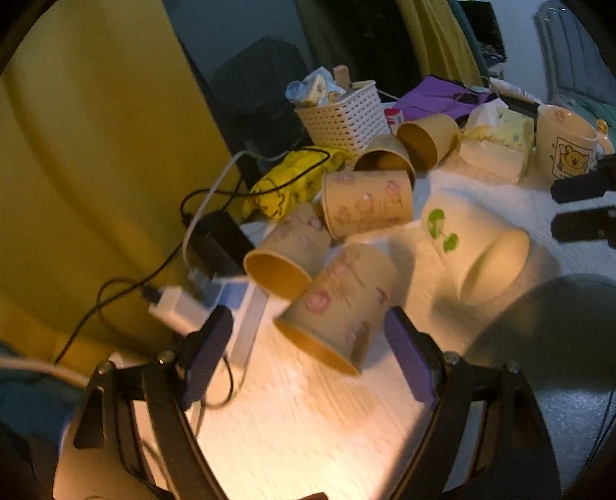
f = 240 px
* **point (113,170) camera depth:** 14.4cm.
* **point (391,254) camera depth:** 21.7cm.
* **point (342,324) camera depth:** 13.0cm.
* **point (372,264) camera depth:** 15.8cm.
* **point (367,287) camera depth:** 14.7cm.
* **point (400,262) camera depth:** 20.7cm.
